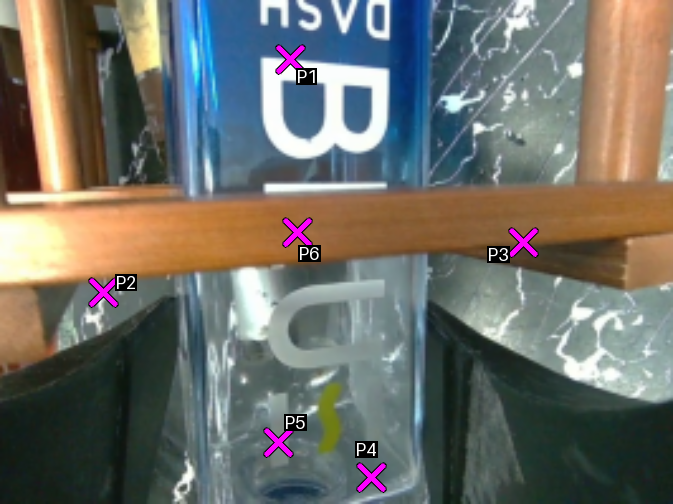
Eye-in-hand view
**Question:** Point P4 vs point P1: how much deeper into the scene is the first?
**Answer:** Approximately 2.6 cm.

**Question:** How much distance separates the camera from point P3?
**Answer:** Around 6.7 cm.

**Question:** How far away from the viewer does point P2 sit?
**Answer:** It's 37.0 cm away.

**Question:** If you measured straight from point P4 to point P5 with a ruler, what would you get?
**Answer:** They're about 2.8 cm apart.

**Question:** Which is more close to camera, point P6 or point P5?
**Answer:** Point P6, I think.

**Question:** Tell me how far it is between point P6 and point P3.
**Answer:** They're about 3.4 cm apart.

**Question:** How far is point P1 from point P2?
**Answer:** Around 34.1 cm.

